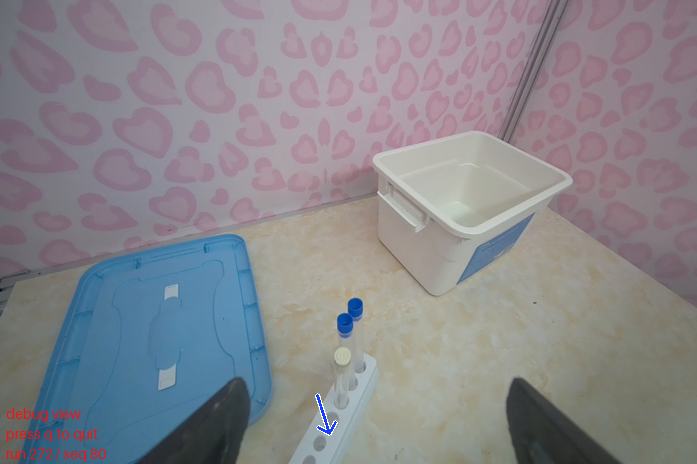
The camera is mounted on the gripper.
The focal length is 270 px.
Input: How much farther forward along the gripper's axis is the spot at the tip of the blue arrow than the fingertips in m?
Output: 0.111 m.
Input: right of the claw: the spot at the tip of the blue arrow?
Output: Nope.
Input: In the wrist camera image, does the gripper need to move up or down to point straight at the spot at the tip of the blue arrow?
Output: Down.
